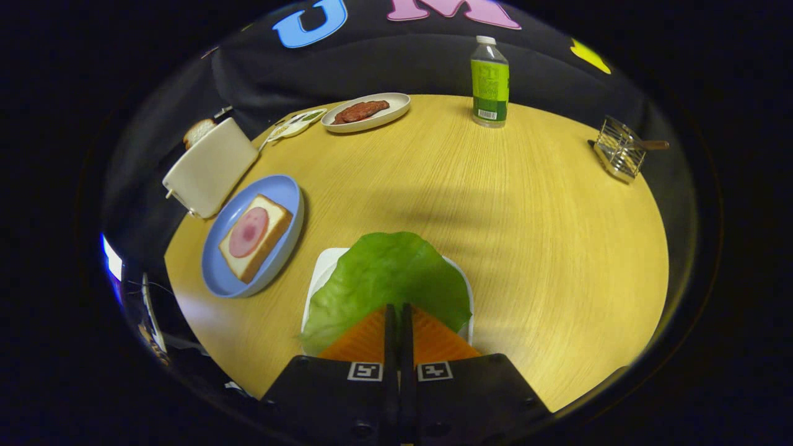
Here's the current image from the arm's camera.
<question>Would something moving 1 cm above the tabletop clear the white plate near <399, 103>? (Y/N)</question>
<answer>N</answer>
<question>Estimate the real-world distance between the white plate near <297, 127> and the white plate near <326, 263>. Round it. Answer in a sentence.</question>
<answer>It comes to 46 cm.</answer>
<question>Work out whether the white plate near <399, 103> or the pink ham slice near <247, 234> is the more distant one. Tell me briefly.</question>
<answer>The white plate, I'd say.</answer>
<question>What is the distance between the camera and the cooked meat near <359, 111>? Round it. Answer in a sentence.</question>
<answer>The camera is 35 cm from the cooked meat near <359, 111>.</answer>
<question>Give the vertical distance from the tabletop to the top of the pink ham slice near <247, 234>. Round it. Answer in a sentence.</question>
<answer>It reaches 3 cm.</answer>
